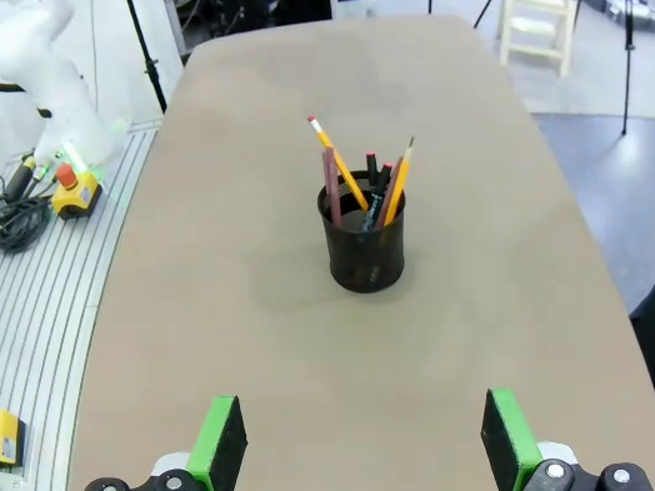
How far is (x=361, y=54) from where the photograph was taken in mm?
807

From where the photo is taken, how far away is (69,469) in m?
0.51

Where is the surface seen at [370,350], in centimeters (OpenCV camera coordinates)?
(4.1, 10.2, 43.2)

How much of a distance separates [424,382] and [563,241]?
24.4 cm

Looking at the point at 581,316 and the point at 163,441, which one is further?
the point at 581,316

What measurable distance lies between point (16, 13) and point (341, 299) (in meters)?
0.75

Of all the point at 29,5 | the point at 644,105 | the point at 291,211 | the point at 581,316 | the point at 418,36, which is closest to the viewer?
the point at 581,316

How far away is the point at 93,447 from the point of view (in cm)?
39.2

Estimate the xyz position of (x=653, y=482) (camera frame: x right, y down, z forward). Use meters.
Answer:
(0.298, 0.215, 0.298)

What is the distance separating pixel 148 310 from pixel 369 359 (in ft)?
0.85

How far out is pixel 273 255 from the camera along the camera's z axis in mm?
521

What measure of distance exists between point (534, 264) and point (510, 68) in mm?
2495

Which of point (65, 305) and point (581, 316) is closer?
point (581, 316)

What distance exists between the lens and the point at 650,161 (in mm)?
1890

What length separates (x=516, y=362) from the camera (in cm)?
40.1

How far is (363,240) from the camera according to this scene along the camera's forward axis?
41.2 centimetres

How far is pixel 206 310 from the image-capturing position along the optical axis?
1.588ft

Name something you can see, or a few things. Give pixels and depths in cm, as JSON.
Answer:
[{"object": "pens", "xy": [373, 169], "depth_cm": 43.2}, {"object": "pen holder", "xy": [364, 239], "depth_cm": 41.0}]
